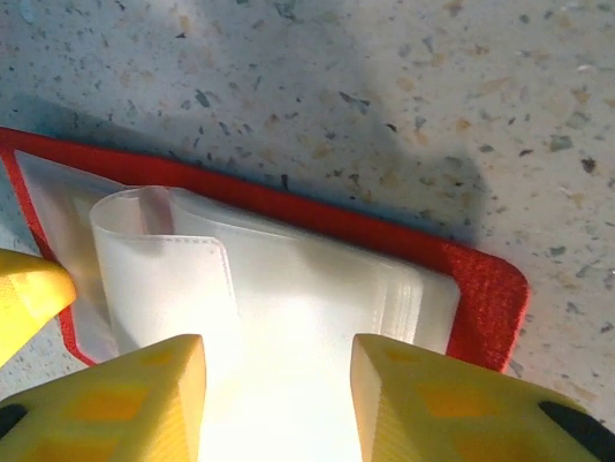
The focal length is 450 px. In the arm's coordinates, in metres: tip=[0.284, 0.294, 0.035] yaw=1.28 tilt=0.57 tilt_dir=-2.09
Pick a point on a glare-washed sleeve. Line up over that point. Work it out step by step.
Glare-washed sleeve: at (281, 278)
Going straight down, the gripper lands at: (316, 315)
Error right in the image ≈ -0.009 m
Error up in the image ≈ 0.008 m
Image right, in the arm's axes = (cos(yaw), sin(yaw)) = (cos(1.28), sin(1.28)) = (0.287, 0.958)
Image up, in the arm's axes = (-sin(yaw), cos(yaw)) = (-0.958, 0.287)
Move = error right × image right + error up × image up = -0.009 × (0.287, 0.958) + 0.008 × (-0.958, 0.287) = (-0.010, -0.006) m
Target = tip + move = (0.284, 0.294) + (-0.010, -0.006) = (0.274, 0.288) m
Length of the move = √((-0.010)² + (-0.006)²) = 0.012 m
Lined up before moving (within 0.02 m)? 0.012 < 0.02, so yes
